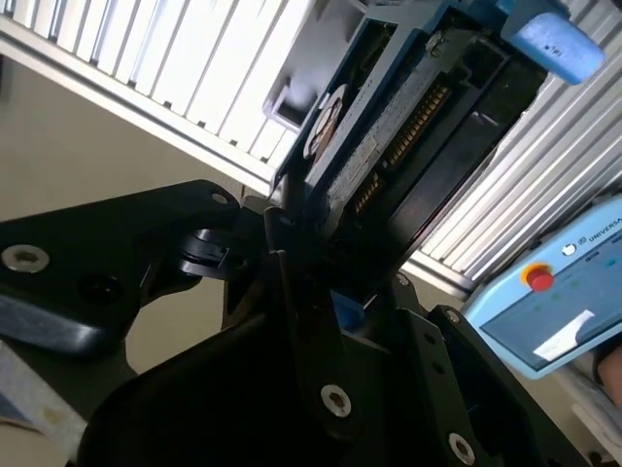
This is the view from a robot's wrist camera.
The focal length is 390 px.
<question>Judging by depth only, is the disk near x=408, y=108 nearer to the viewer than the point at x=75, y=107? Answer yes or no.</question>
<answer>Yes</answer>
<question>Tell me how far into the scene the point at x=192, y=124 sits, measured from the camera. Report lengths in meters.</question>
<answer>It's 0.429 meters away.</answer>
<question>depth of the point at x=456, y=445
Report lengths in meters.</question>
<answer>Estimated at 0.069 meters.</answer>
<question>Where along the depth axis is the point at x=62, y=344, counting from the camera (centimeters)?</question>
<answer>I'd estimate 6.2 centimeters.</answer>
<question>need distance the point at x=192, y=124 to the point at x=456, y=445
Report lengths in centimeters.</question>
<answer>Best guess: 42.3 centimeters.</answer>
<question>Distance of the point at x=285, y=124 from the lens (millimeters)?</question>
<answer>The camera is 419 millimeters from the point at x=285, y=124.</answer>
